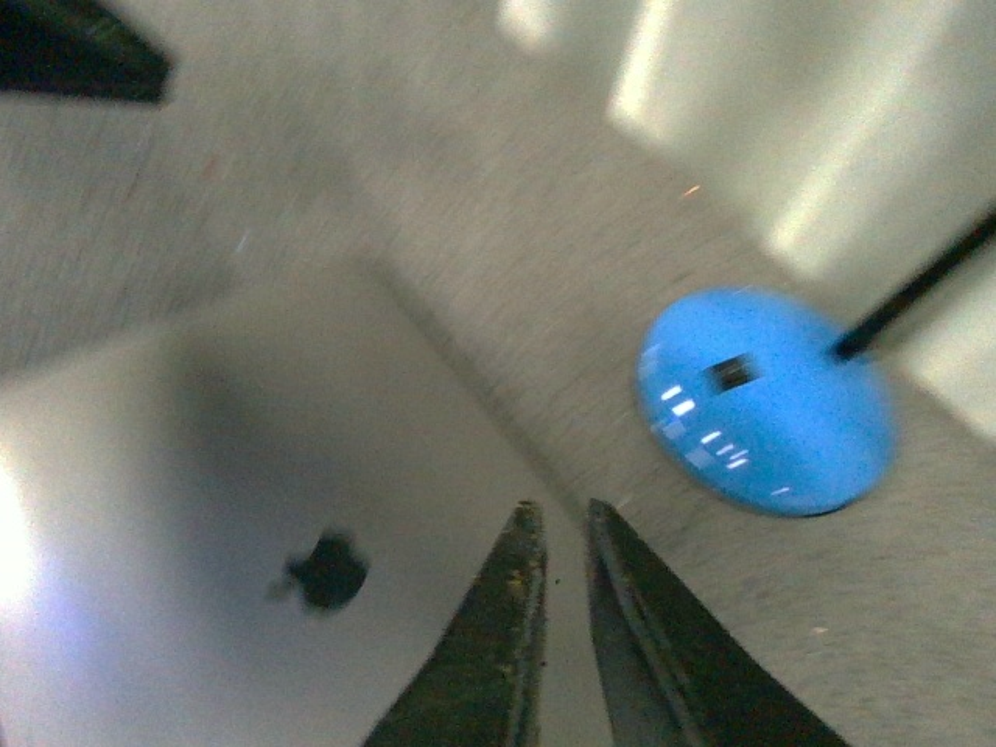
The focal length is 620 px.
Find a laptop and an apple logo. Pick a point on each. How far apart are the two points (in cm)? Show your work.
Laptop: pixel (215, 646), depth ≈ 21.7 cm
Apple logo: pixel (330, 576), depth ≈ 23.4 cm
Gap in the image plane ≈ 4.1 cm
Depth gap = 23.4 - 21.7 = 1.7 cm
Distance = √(gap in the image plane² + depth gap²) = √(4.1² + 1.7²) = 4.4 cm
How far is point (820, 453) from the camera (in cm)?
28.7
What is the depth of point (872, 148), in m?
0.34
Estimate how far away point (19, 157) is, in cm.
33.8
